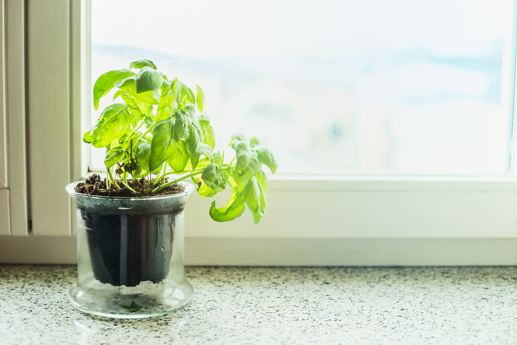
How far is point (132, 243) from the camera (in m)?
0.546
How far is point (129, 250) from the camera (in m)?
0.557
